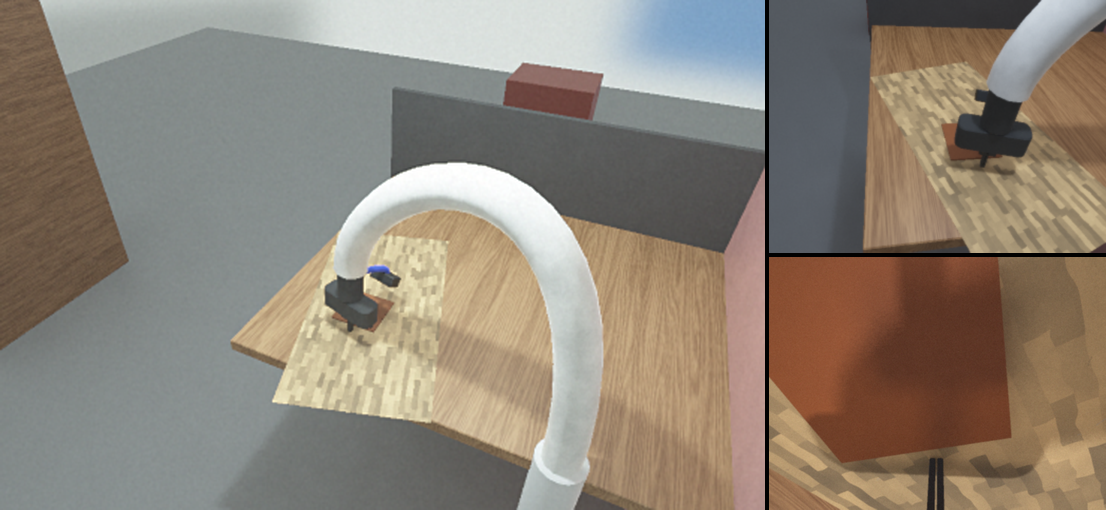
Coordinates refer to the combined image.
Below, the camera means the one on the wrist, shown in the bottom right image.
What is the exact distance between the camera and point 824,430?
0.098 meters

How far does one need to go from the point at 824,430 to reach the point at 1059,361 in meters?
0.123

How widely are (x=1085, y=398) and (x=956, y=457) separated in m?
0.077

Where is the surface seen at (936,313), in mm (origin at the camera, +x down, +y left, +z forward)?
(-26, 1, 65)

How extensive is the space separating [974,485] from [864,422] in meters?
0.091

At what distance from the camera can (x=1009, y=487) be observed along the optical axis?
0.419ft

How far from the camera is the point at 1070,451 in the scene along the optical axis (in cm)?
10.6

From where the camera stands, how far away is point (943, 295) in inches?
2.43

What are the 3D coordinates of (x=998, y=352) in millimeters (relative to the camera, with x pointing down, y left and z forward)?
(-13, -25, 71)

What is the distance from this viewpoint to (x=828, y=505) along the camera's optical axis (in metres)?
0.151

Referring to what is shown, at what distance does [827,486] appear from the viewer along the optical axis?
5.34 inches

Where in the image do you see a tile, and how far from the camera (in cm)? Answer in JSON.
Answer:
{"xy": [891, 351], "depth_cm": 7.3}

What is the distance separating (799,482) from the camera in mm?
134

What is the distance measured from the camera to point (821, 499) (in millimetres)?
147
